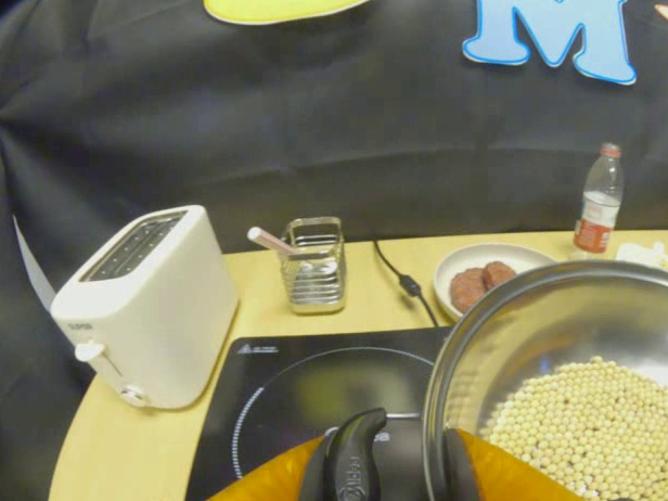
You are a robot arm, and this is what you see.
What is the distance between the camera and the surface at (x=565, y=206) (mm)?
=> 596 mm.
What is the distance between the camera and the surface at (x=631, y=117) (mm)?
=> 435 mm.
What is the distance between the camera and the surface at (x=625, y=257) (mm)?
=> 470 mm.
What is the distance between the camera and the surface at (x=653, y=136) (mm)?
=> 441 mm.
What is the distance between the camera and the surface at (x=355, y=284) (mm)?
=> 543 mm.
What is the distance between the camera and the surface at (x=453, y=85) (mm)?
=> 487 mm.
